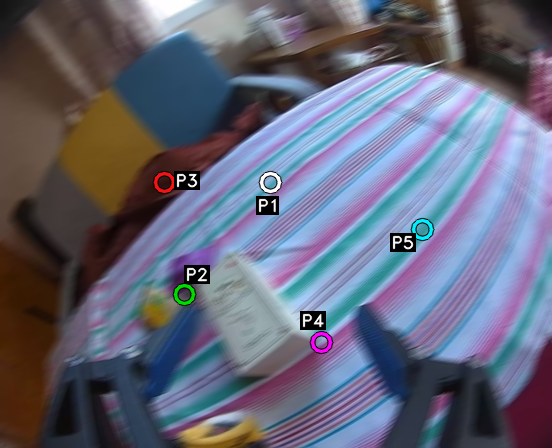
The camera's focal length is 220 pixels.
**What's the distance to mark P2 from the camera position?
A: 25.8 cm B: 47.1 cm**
A

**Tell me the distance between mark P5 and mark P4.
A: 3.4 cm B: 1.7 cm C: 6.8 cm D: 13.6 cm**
D

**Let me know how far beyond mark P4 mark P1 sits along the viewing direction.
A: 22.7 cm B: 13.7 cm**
B

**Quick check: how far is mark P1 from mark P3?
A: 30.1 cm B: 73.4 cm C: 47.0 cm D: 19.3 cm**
A

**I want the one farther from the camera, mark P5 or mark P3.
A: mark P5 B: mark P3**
B

